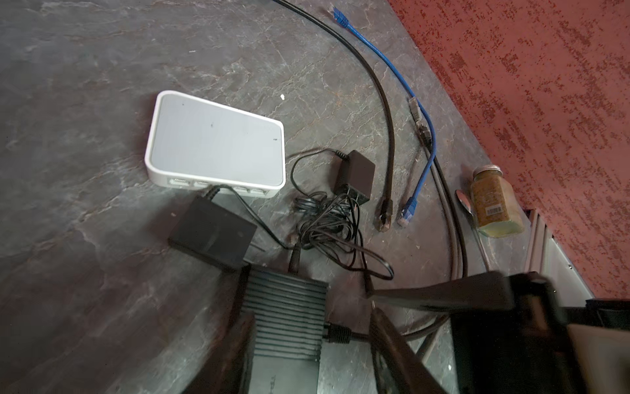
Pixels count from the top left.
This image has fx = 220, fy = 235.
> Hit the black adapter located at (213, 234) sideways toward the nearest side edge of the frame. Which way is that, left or right?
[1] right
[2] left
[2] left
> Suppose the black adapter moved straight down the image without any sideways drift. Would it end up in the right half of the frame?
[1] yes
[2] no
[2] no
